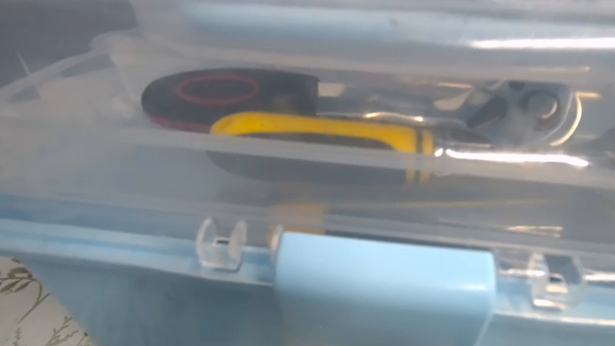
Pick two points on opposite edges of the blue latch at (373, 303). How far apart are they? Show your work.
Real size ~ 4.8 cm
Opposite edges: (275, 293), (492, 315)
Size in the image = sqrt((492 - 275)**2 + (315 - 293)**2) = 218 px
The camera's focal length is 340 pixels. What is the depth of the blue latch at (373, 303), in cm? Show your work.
Distance = focal length * real size / size in the image = 340 * 4.8 / 218 = 7.5 cm
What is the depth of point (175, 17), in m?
0.08
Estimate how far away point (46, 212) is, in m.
0.09
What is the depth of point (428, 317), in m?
0.08
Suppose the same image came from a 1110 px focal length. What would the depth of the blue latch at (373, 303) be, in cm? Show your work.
Distance = focal length * real size / size in the image = 1110 * 4.8 / 218 = 24.4 cm
